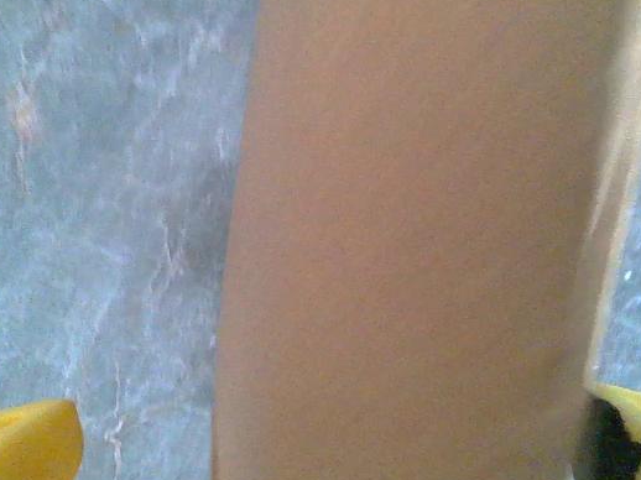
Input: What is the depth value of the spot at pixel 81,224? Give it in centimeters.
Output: 21.7 cm or so.
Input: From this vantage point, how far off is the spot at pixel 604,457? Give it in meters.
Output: Close to 0.086 m.
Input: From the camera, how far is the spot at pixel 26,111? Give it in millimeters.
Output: 207 mm.
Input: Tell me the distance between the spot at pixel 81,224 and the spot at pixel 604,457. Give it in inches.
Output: ~8.3 in
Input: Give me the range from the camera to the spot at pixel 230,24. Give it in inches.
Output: Its depth is about 8.5 in.
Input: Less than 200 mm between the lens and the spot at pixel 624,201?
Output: No.
